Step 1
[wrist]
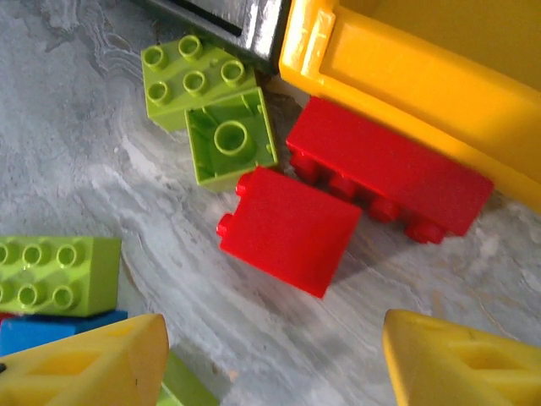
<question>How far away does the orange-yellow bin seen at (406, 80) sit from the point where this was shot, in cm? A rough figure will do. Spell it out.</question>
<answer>ten centimetres</answer>
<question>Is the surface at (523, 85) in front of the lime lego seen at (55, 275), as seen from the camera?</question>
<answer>yes</answer>
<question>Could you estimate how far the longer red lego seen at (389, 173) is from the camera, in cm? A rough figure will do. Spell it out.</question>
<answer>eleven centimetres</answer>
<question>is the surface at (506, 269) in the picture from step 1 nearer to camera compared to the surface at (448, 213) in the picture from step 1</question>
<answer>no</answer>
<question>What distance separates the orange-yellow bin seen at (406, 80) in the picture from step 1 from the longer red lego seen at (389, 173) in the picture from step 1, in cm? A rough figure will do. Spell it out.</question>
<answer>three centimetres</answer>
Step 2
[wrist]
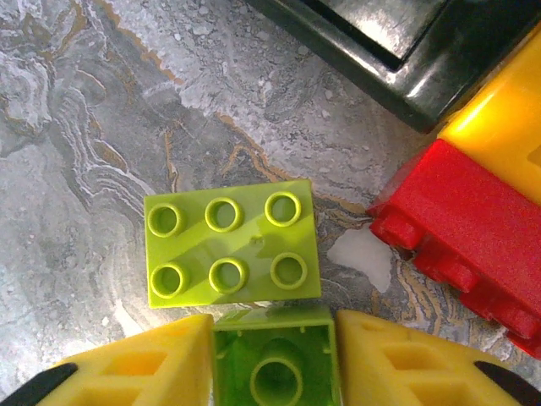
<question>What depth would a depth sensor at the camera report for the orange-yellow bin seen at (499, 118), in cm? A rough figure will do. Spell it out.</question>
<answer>seven centimetres</answer>
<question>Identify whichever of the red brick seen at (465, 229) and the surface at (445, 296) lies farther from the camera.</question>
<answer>the surface at (445, 296)</answer>
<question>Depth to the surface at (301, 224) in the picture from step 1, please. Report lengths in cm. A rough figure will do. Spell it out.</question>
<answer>eleven centimetres</answer>
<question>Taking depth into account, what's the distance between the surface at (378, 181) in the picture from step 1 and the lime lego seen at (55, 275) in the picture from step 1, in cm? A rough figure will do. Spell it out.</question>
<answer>thirteen centimetres</answer>
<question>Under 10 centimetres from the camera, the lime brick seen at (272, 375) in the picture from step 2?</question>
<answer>yes</answer>
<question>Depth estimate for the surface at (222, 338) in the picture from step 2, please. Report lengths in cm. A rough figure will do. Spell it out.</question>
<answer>nine centimetres</answer>
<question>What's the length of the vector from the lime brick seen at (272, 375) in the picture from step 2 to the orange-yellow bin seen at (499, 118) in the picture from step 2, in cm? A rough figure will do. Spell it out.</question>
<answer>eight centimetres</answer>
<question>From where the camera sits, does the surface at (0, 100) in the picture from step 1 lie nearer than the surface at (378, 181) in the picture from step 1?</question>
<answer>no</answer>
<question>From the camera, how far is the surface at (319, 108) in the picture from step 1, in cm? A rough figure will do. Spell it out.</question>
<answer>eleven centimetres</answer>
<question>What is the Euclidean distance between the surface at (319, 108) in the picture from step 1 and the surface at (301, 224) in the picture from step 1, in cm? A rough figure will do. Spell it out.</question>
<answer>four centimetres</answer>
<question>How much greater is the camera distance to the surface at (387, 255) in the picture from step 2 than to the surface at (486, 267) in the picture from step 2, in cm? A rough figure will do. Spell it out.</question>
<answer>three centimetres</answer>
